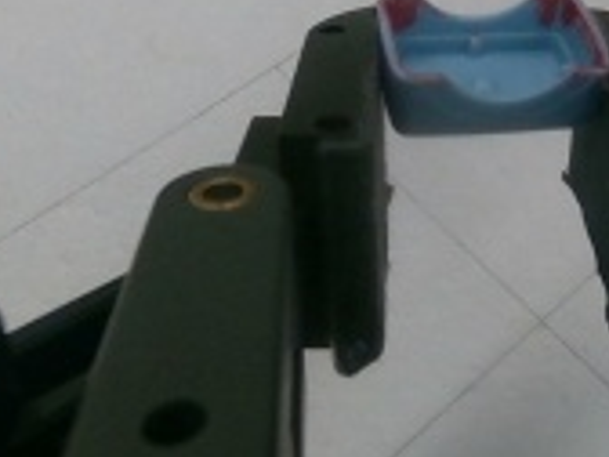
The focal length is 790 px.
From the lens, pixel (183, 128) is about 194 mm away.
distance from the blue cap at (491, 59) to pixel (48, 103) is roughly 147 mm
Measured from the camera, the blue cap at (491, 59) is 84 mm away.
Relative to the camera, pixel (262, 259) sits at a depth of 69 mm.
